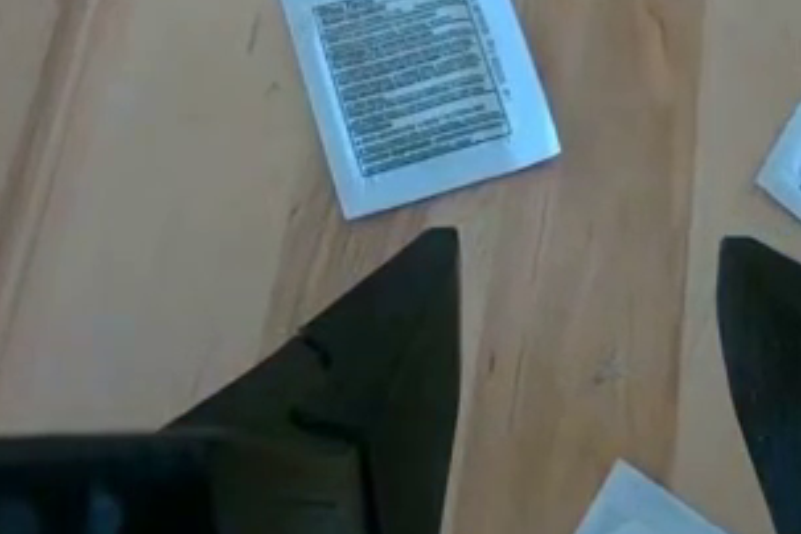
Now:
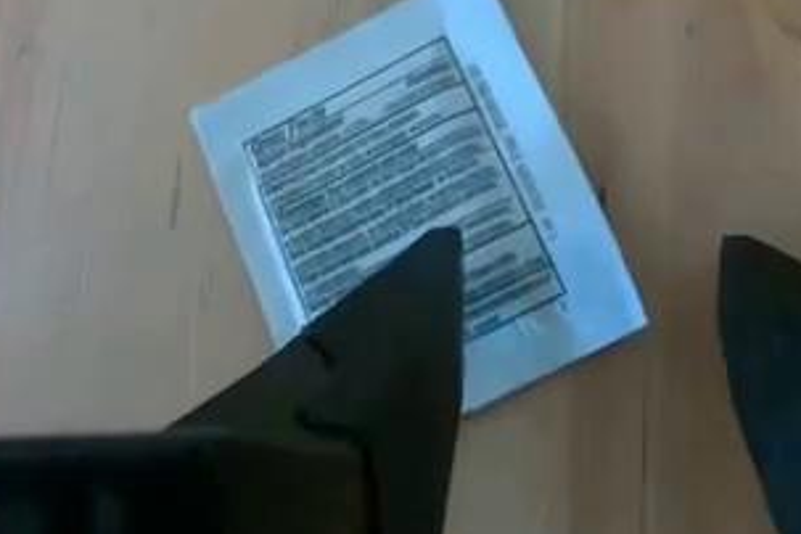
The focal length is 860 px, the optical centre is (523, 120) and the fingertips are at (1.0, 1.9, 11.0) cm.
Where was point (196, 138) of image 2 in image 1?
out of view
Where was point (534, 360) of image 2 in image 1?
[487, 168]
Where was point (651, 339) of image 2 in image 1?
[556, 166]
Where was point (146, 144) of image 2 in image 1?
out of view
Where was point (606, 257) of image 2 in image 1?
[541, 115]
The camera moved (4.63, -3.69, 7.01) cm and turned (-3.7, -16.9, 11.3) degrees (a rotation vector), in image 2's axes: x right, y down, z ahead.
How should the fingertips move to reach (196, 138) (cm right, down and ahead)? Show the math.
In image 1: out of view, so can't triangulate
Depth by eye ≈ 13.0 cm
Right of the camera = (x - centre x) * depth / focal length = (196 - 523) * 13.0 / 860 = -4.9 cm
Down from the camera = (y - centre y) * depth / focal length = (138 - 120) * 13.0 / 860 = 0.3 cm
Offset = (right, down, depth) - fingertips = (-4.9, 0.3, 13.0) - (1.0, 1.9, 11.0) = (-5.9, -1.6, 2.0) cm
Between the fingers? no
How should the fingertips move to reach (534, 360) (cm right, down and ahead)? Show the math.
In image 1: (487, 168)
Lens distortion: small
With the camera's turn undone = (487, 168) rotated by (3.7, 16.9, -11.3) degrees = (749, 94)
Disparity in y = 94 - 360 = -266 px
Pixels from centre = 94 - 120 = -26 px
Depth = (focal length * move down - pixels from centre * move ahead) / disparity = (860 * (-3.69) - (-26) * 7.01) / (-266) = (-3173.4 - (-182.26)) / (-266) = -2991.14 / (-266) = 11.2 cm
Right of the camera = (x - centre x) * depth / focal length = (534 - 523) * 11.2 / 860 = 0.1 cm
Down from the camera = (y - centre y) * depth / focal length = (360 - 120) * 11.2 / 860 = 3.1 cm
Offset = (right, down, depth) - fingertips = (0.1, 3.1, 11.2) - (1.0, 1.9, 11.0) = (-0.9, 1.2, 0.2) cm
Between the fingers? maybe
